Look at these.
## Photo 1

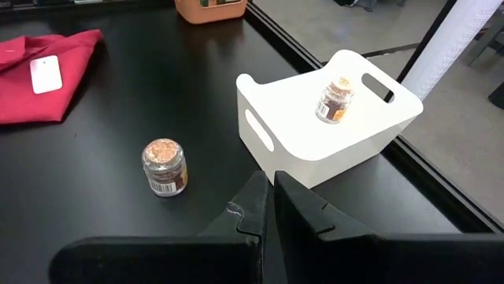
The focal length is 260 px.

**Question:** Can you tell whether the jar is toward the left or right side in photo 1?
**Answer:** left

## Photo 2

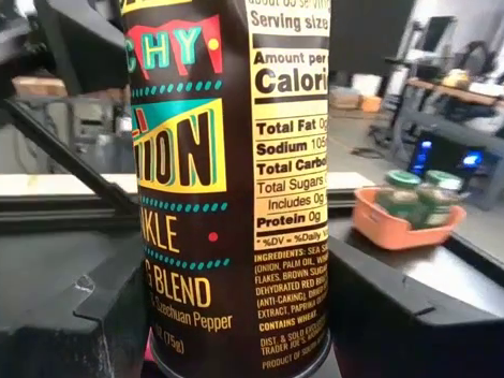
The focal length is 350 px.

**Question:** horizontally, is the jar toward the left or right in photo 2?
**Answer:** right

